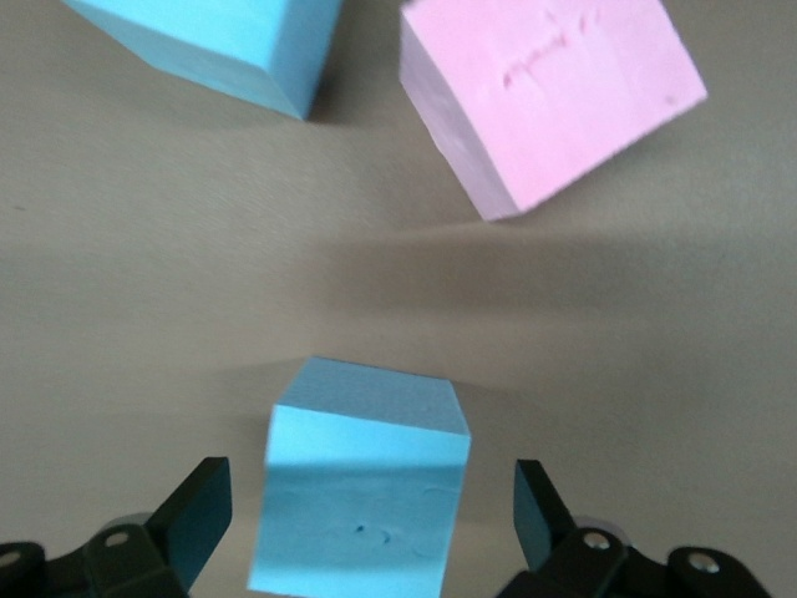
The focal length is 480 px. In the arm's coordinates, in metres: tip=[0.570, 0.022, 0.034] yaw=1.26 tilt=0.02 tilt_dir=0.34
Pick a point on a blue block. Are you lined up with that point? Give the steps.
Blue block: at (255, 50)
Where the gripper would land: (372, 486)
Error right in the picture ≈ -0.026 m
Error up in the picture ≈ 0.133 m
Picture right, in the arm's axes = (cos(yaw), sin(yaw)) = (cos(1.26), sin(1.26)) = (0.306, 0.952)
Picture up, in the arm's axes = (-sin(yaw), cos(yaw)) = (-0.952, 0.306)
Move = error right * picture right + error up * picture up = -0.026 * (0.306, 0.952) + 0.133 * (-0.952, 0.306) = (-0.135, 0.016) m
Goal = tip + move = (0.570, 0.022) + (-0.135, 0.016) = (0.435, 0.038) m
Length of the move = sqrt((-0.135)^2 + 0.016^2) = 0.136 m
Lined up (within 0.02 m)? 0.136 >= 0.02, so no
